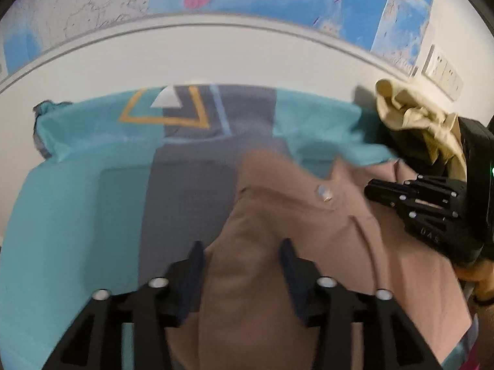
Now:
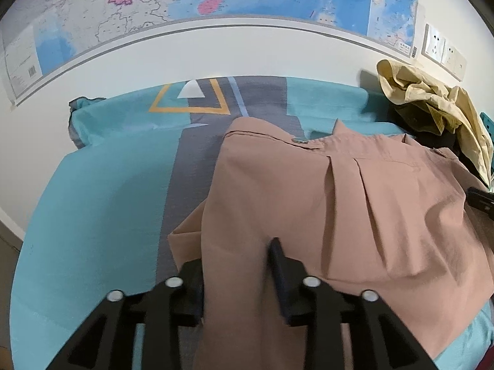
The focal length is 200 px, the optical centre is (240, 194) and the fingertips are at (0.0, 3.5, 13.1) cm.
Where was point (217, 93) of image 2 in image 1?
[196, 103]
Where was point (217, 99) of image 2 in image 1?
[196, 111]
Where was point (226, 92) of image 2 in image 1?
[206, 103]
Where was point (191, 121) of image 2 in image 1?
[165, 134]
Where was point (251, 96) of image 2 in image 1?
[236, 110]
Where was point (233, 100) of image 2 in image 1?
[214, 112]
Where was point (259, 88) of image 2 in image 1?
[245, 100]
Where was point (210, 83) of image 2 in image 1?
[189, 91]
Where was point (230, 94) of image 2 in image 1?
[212, 106]
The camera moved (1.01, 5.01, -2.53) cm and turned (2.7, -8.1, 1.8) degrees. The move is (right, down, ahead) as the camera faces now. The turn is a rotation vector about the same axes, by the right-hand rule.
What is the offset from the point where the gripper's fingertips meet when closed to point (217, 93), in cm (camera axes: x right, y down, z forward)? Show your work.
Match in image 1: (196, 103)
Lens distortion: too large to triangulate
Depth ≈ 29.5 cm
Right of the camera ≈ -3.8 cm
Down from the camera ≈ -16.6 cm
Offset = (right, down, depth) − fingertips = (-3.8, -16.6, 29.5) − (0.0, 3.5, 13.1) = (-3.8, -20.1, 16.4) cm
Is that point where the fingertips would close? no
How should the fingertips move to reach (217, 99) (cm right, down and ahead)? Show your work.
Match in image 1: (196, 111)
Lens distortion: too large to triangulate
Depth ≈ 30.1 cm
Right of the camera ≈ -3.8 cm
Down from the camera ≈ -15.7 cm
Offset = (right, down, depth) − fingertips = (-3.8, -15.7, 30.1) − (0.0, 3.5, 13.1) = (-3.8, -19.2, 17.0) cm
Is that point where the fingertips would close? no
